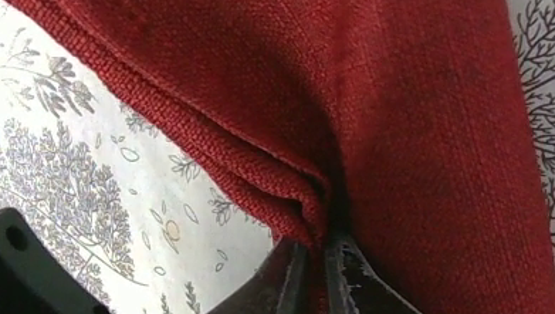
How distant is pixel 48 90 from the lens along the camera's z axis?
0.257 m

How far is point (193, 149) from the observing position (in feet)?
0.482

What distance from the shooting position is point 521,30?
113mm

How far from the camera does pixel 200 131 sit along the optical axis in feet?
0.451

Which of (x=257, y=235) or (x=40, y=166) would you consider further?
(x=40, y=166)

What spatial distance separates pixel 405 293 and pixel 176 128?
0.063 metres

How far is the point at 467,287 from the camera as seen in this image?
0.388ft

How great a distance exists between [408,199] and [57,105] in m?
0.179

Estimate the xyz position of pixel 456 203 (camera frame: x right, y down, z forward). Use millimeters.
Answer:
(34, 9, 114)

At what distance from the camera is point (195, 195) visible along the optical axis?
20.0 centimetres

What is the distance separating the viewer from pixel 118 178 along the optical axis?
232mm

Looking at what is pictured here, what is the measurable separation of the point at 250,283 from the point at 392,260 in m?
0.035

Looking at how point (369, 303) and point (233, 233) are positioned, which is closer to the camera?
point (369, 303)

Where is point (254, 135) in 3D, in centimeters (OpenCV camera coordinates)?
(-0.5, -0.5, 13.4)

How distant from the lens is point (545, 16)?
0.109m

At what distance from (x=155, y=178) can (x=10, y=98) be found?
0.110 m

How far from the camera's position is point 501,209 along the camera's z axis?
112 millimetres

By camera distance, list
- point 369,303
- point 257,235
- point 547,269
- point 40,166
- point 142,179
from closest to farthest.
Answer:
point 369,303, point 547,269, point 257,235, point 142,179, point 40,166

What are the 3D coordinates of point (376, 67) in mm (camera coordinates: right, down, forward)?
(19, -17, 114)

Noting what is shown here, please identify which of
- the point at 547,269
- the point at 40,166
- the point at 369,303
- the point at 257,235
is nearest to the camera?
the point at 369,303

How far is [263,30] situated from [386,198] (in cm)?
4.4

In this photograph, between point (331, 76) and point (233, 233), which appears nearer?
point (331, 76)

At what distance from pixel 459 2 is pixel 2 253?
0.126 meters
